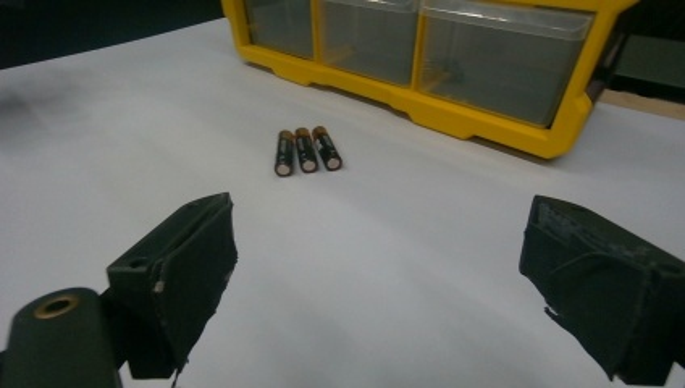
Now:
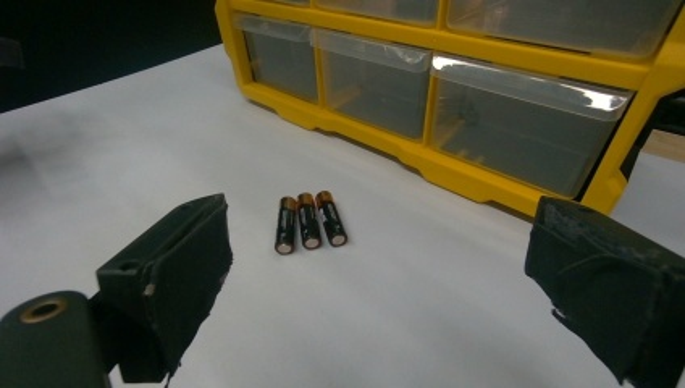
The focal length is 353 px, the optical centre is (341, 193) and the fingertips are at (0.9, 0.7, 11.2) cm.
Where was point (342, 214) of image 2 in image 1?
[337, 145]
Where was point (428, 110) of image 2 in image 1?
[417, 52]
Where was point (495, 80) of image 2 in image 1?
[477, 13]
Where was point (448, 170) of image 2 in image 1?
[435, 109]
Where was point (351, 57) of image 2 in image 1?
[345, 5]
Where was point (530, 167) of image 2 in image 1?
[509, 100]
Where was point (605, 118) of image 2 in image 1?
[571, 38]
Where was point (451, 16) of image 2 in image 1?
out of view
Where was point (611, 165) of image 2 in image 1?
[578, 85]
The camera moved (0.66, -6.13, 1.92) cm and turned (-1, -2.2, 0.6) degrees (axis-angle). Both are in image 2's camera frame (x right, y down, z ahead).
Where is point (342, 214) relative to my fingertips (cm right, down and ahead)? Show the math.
Same point in image 1: (337, 145)
Lens distortion: small
Corrected for the turn = (337, 145) rotated by (1, 2.2, -0.6) degrees = (350, 139)
Parallax in y = 139 - 214 = -75 px
Pixels from centre = 139 - 193 = -54 px
Depth = (focal length * move down - pixels from centre * move ahead) / parallax = (353 * (-6.13) - (-54) * 1.92) / (-75) = (-2163.89 - (-103.68)) / (-75) = -2060.21 / (-75) = 27.5 cm
Right of the camera = (x - centre x) * depth / focal length = (342 - 341) * 27.5 / 353 = 0.1 cm
Down from the camera = (y - centre y) * depth / focal length = (214 - 193) * 27.5 / 353 = 1.6 cm
Offset = (right, down, depth) - fingertips = (0.1, 1.6, 27.5) - (0.9, 0.7, 11.2) = (-0.8, 0.9, 16.3) cm
Between the fingers? no
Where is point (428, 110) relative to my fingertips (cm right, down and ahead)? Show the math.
Same point in image 1: (417, 52)
Lens distortion: small
Corrected for the turn = (417, 52) rotated by (1, 2.2, -0.6) degrees = (430, 43)
Parallax in y = 43 - 110 = -67 px
Pixels from centre = 43 - 193 = -150 px
Depth = (focal length * move down - pixels from centre * move ahead) / parallax = (353 * (-6.13) - (-150) * 1.92) / (-67) = (-2163.89 - (-288)) / (-67) = -1875.89 / (-67) = 28.0 cm
Right of the camera = (x - centre x) * depth / focal length = (428 - 341) * 28.0 / 353 = 6.9 cm
Down from the camera = (y - centre y) * depth / focal length = (110 - 193) * 28.0 / 353 = -6.6 cm
Offset = (right, down, depth) - fingertips = (6.9, -6.6, 28.0) - (0.9, 0.7, 11.2) = (6.0, -7.3, 16.8) cm
Between the fingers? no
